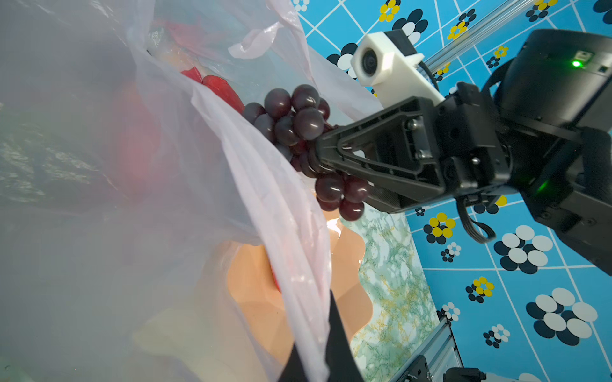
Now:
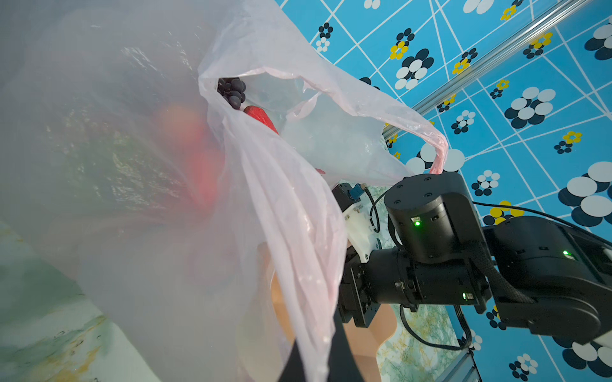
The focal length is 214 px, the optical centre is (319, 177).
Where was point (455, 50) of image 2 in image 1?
[451, 11]
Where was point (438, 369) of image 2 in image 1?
[416, 342]
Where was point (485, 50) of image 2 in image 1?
[485, 11]
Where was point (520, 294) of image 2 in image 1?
moved
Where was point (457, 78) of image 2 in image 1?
[452, 44]
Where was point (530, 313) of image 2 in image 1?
moved
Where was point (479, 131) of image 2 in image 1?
hidden
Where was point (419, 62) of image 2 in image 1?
[411, 25]
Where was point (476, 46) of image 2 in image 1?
[474, 7]
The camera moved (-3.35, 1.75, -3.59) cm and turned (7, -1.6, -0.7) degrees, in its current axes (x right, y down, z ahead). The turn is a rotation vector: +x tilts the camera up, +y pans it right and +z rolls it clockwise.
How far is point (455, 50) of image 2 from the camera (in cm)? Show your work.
Same point in image 1: (451, 11)
Lens distortion: small, but non-square pixels can throw off triangulation
Estimated depth ~ 67.7 cm
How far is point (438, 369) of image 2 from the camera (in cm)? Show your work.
Same point in image 1: (416, 342)
Lens distortion: small, but non-square pixels can throw off triangulation
Estimated depth ~ 47.8 cm
